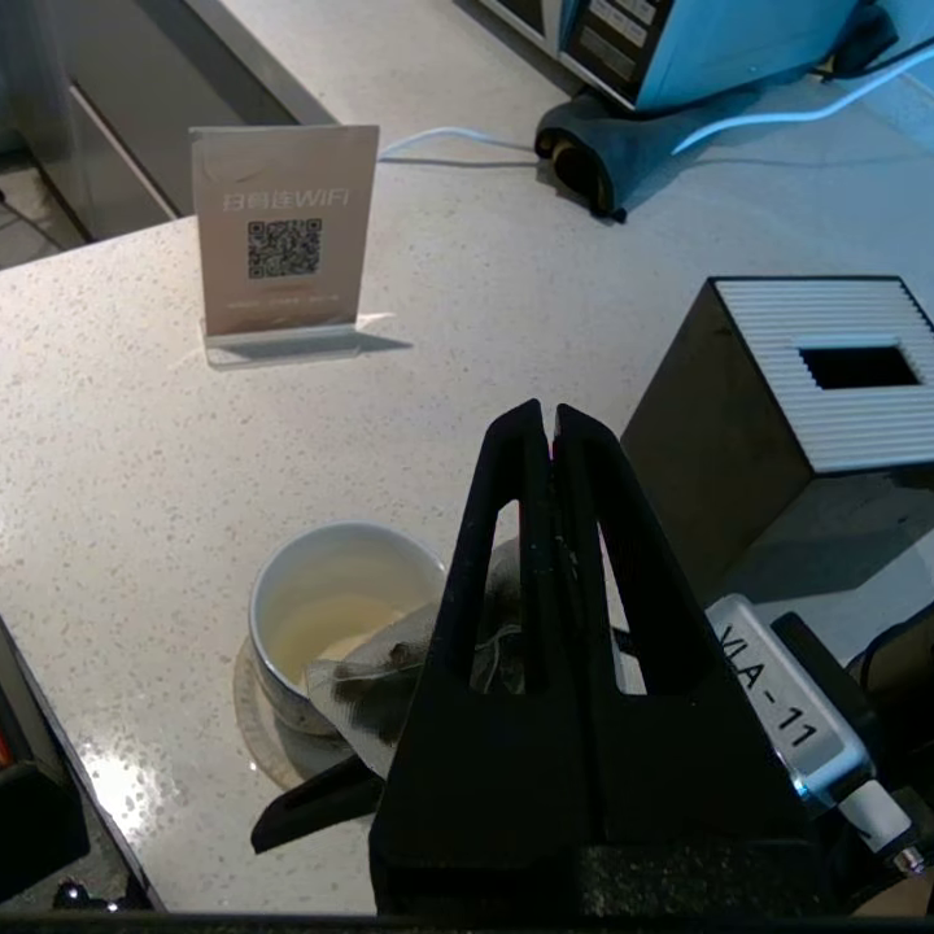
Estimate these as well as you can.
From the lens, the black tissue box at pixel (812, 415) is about 16.4 inches away.
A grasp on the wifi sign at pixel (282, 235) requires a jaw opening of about 3.8 inches.
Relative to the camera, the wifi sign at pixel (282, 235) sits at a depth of 19.6 inches.
